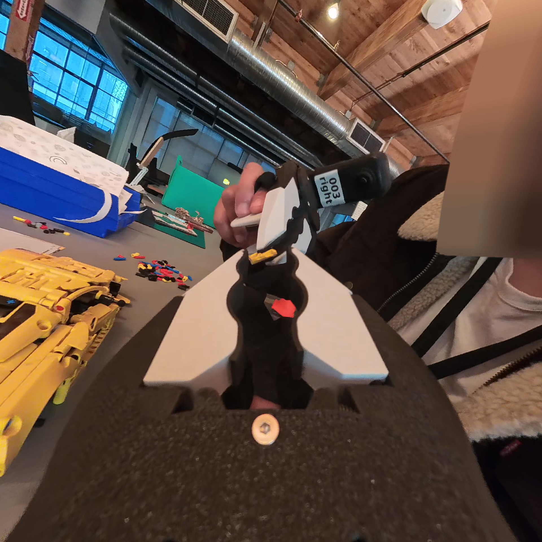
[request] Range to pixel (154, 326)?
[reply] 0.08 m
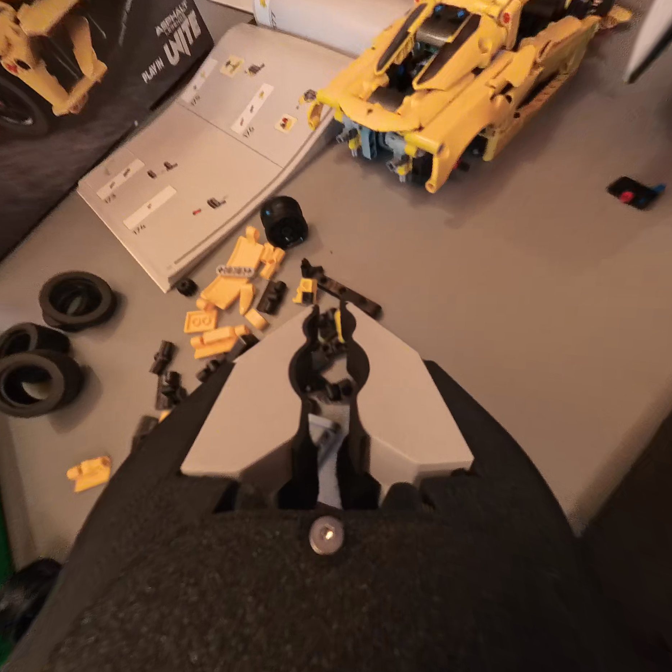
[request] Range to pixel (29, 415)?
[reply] 0.19 m
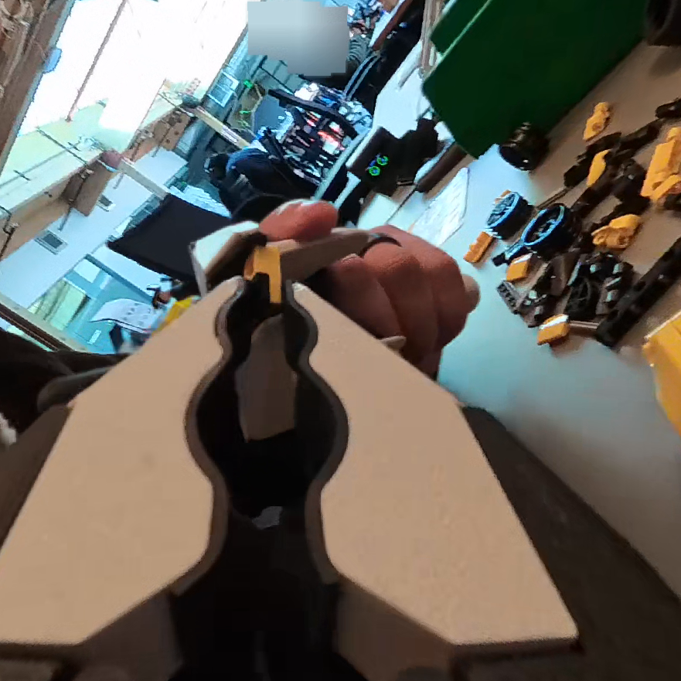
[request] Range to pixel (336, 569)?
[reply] 0.07 m
